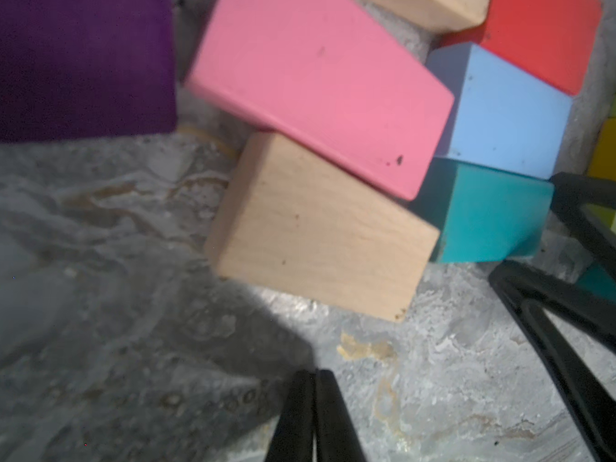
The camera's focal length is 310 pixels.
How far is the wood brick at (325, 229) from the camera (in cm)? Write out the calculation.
Physical size ≈ 2.9 cm
Opposite edges: (297, 295), (349, 174)
Size in the image = √((349 - 297)² + (295 - 174)²) = 132 px
Depth = focal length · physical size / size in the image = 310 · 2.9 / 132 = 6.8 cm
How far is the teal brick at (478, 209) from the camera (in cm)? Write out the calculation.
Physical size ≈ 2.9 cm
Opposite edges: (466, 261), (488, 167)
Size in the image = √((488 - 466)² + (261 - 167)²) = 97 px
Depth = focal length · physical size / size in the image = 310 · 2.9 / 97 = 9.3 cm
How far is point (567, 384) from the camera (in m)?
0.12
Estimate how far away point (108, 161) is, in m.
0.06
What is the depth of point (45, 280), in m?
0.06
